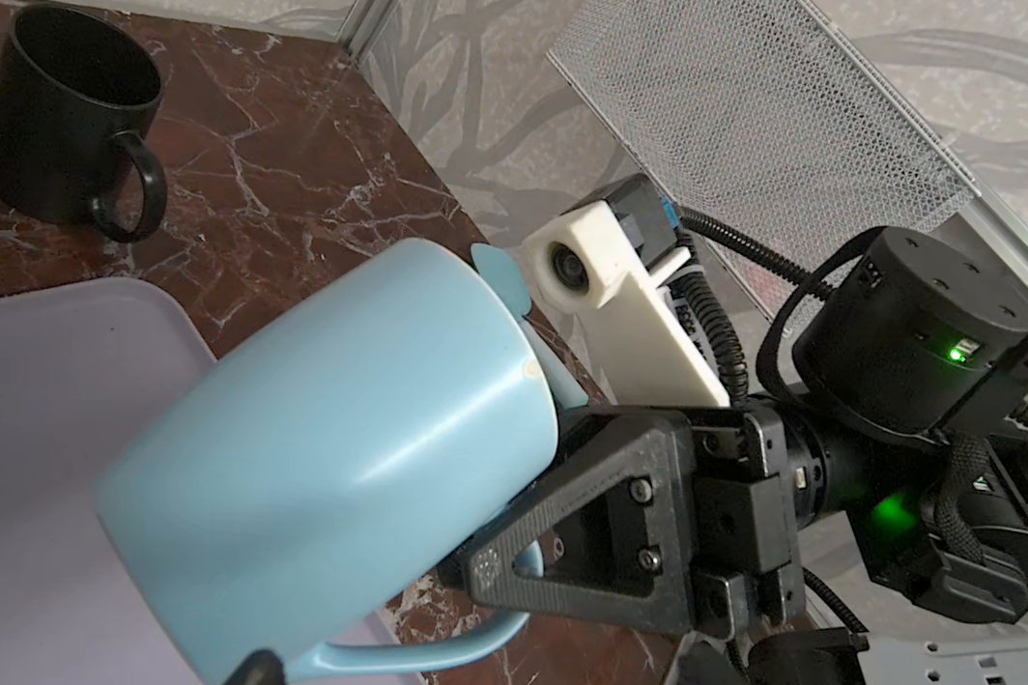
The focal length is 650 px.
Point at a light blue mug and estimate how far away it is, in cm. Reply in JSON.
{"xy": [367, 431], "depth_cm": 15.4}
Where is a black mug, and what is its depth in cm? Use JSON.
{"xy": [58, 44], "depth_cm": 39.9}
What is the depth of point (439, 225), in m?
0.709
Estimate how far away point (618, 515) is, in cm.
22.2
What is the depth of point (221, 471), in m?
0.147
